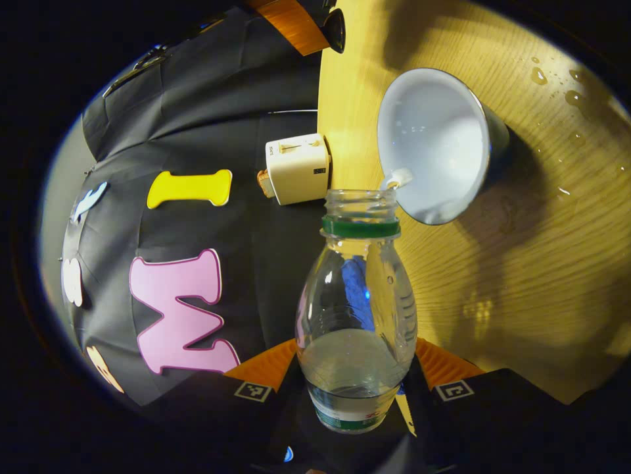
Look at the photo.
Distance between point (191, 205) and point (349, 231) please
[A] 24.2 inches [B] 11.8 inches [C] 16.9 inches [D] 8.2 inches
A
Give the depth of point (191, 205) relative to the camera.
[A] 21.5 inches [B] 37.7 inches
A
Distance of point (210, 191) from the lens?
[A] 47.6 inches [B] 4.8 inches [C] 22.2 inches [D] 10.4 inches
C
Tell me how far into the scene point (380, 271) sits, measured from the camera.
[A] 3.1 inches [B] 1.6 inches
A
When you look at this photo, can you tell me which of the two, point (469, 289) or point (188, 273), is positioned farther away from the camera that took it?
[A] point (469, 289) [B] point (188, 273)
B
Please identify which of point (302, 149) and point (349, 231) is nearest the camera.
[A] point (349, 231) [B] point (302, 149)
A
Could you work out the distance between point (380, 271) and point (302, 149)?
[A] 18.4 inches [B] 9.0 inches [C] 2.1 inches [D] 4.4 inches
A
